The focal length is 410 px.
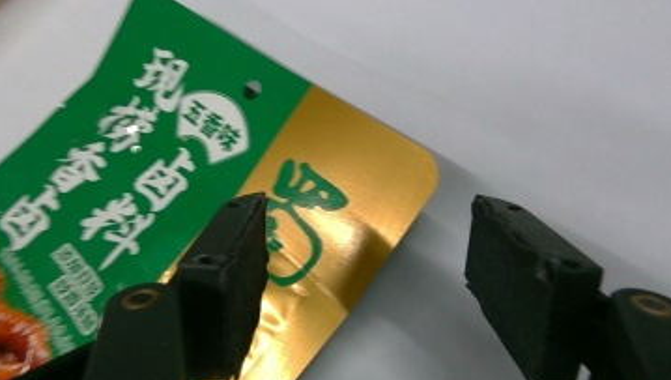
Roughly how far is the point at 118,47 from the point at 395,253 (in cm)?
15.4

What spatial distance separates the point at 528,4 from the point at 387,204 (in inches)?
4.21

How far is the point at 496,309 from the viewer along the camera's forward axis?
0.282ft

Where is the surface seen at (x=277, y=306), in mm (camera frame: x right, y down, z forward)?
(-19, 37, 129)

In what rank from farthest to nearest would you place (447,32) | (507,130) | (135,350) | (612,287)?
1. (447,32)
2. (507,130)
3. (612,287)
4. (135,350)

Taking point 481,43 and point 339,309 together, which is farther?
point 481,43

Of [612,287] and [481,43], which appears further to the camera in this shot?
[481,43]

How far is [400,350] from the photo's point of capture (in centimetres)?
12.6

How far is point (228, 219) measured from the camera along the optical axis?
0.279 feet

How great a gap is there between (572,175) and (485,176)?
2.8 centimetres

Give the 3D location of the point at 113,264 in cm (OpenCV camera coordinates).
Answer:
(-8.1, 2.7, 14.6)

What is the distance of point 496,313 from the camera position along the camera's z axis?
86mm

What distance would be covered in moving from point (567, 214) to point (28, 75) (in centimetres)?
26.1

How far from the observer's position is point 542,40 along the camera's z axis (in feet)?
0.515

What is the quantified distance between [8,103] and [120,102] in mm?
83

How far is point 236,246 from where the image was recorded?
7.6cm

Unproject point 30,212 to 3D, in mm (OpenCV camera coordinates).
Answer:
(-123, 9, 161)

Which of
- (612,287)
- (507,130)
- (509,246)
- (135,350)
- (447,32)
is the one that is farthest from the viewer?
(447,32)

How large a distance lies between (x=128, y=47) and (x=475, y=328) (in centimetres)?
18.3

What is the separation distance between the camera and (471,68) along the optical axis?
15.9 cm

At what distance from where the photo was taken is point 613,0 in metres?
0.157

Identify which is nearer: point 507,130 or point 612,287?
point 612,287

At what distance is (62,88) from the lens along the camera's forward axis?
20.3cm
